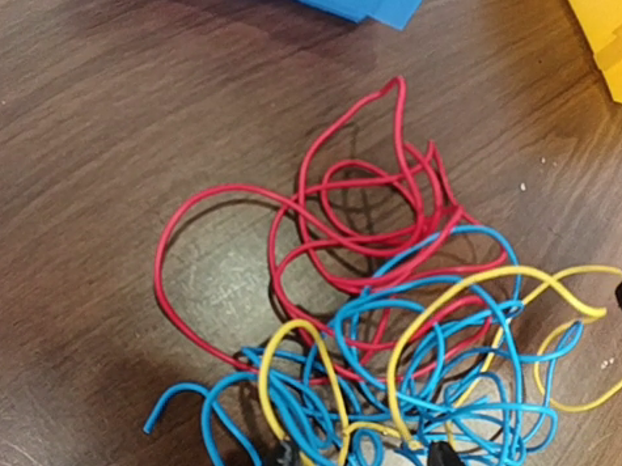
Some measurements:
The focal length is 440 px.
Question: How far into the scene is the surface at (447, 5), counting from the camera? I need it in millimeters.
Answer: 195 mm.

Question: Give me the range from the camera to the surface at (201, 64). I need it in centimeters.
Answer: 15.1 cm.

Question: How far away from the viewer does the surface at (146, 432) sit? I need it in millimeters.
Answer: 114 mm.

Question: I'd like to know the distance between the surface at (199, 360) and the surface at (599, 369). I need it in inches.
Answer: 6.5 in.

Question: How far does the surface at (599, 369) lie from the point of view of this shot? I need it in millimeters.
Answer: 160 mm.

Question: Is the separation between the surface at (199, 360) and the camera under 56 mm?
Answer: No.

